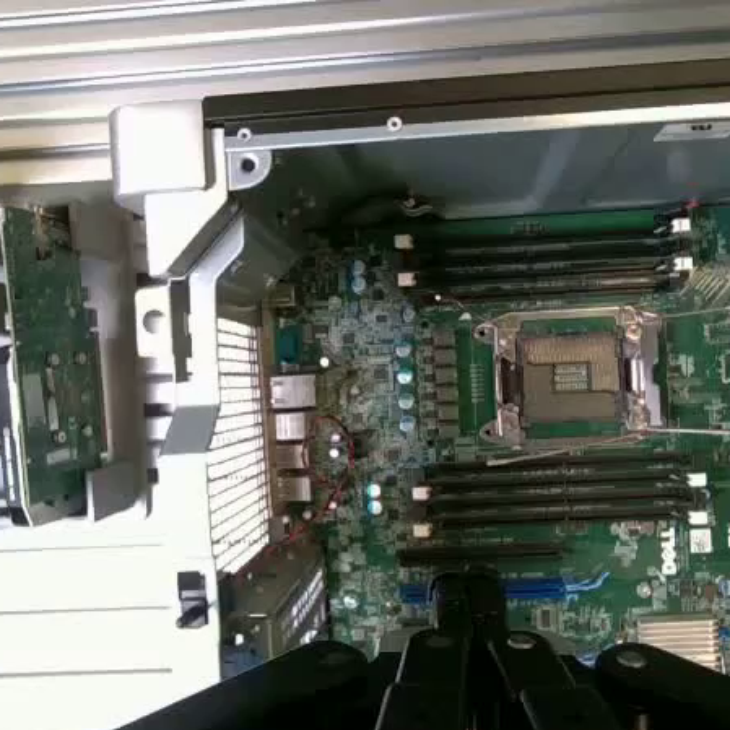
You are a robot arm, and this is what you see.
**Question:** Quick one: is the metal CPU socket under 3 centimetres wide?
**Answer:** Nope

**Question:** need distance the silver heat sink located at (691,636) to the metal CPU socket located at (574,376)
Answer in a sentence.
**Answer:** distance from the silver heat sink located at (691,636) to the metal CPU socket located at (574,376) is roughly 15.8 centimetres

